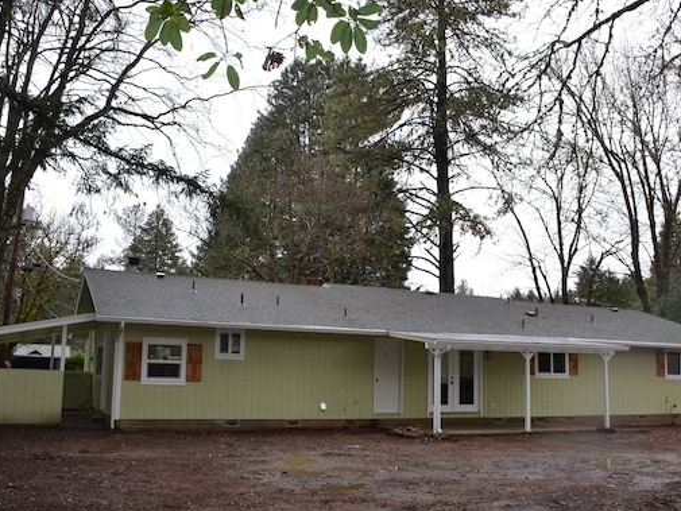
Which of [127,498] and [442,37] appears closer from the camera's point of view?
[127,498]

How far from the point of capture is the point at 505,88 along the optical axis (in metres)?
4.93

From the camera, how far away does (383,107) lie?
72.4 feet

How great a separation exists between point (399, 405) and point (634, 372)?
6.87m

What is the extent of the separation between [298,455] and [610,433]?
27.2 feet

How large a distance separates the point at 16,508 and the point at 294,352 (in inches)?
365

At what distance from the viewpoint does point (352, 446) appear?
12.3 meters

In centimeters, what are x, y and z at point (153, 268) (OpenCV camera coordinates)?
(-1093, 79, 4039)

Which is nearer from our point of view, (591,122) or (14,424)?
(591,122)

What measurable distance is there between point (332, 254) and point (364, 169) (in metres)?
3.36

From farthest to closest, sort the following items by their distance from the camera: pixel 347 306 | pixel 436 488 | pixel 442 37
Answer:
pixel 347 306 > pixel 442 37 > pixel 436 488

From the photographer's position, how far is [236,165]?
112ft

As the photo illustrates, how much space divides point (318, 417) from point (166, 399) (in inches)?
132

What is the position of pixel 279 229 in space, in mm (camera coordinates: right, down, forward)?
(-2229, -943, 25375)

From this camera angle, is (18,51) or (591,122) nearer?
(591,122)

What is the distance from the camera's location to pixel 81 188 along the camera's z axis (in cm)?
1051

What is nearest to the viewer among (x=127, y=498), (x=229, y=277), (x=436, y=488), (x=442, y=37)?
(x=127, y=498)

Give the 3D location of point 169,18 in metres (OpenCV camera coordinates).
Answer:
(-0.90, -1.25, 3.67)

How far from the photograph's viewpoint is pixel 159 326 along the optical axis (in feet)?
46.2

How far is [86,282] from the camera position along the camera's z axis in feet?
50.1

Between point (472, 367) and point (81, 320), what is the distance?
9088 mm

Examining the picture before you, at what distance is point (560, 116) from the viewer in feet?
16.1

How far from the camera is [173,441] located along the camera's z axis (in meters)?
12.3
